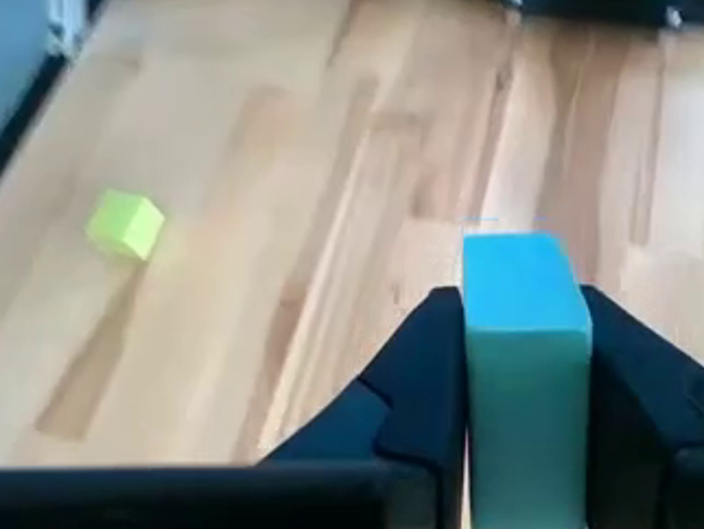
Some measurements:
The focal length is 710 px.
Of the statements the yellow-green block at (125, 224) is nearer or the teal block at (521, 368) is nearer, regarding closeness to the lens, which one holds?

the teal block is nearer

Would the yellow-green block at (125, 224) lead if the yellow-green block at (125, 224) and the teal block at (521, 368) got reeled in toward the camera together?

no

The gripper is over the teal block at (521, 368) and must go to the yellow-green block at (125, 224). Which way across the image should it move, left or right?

left

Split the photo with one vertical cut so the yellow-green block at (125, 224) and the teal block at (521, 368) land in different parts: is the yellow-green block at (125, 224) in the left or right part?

left

